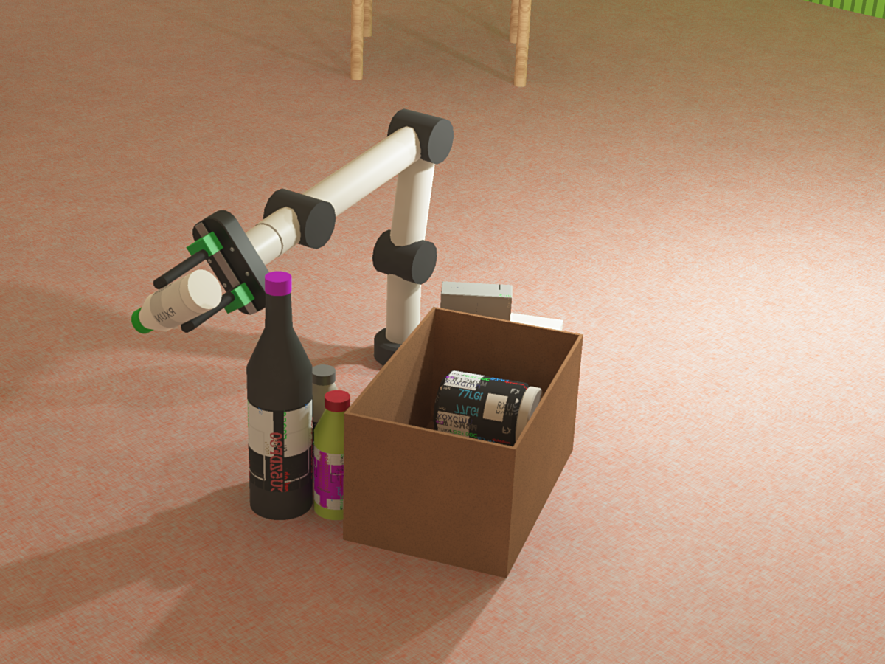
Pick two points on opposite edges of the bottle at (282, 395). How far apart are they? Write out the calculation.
Physical span: about 7.4 cm
Opposite edges: (247, 395), (312, 395)
Apparent span = 312 - 247 = 65 px
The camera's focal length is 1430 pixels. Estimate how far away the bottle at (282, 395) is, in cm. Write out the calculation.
Depth = focal length * physical span / apparent span = 1430 * 7.4 / 65 = 162.8 cm
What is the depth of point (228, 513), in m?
1.71
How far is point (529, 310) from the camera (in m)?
2.25
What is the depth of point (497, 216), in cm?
259.6
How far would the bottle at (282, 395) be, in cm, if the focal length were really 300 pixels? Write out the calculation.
Depth = focal length * physical span / apparent span = 300 * 7.4 / 65 = 34.2 cm
